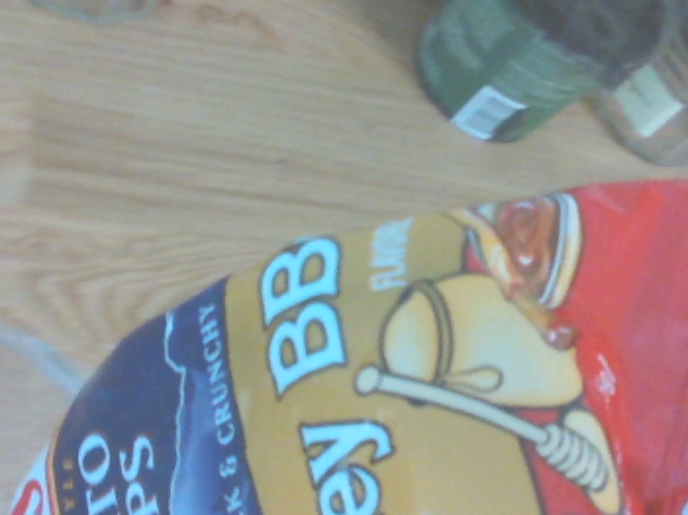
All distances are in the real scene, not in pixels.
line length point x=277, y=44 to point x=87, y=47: 3 inches
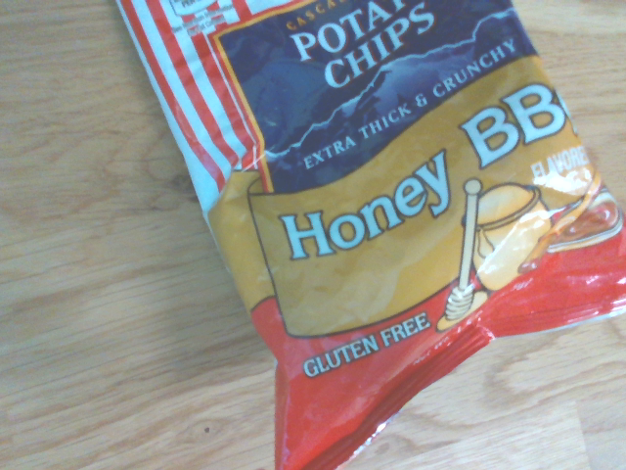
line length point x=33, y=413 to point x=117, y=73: 4 inches
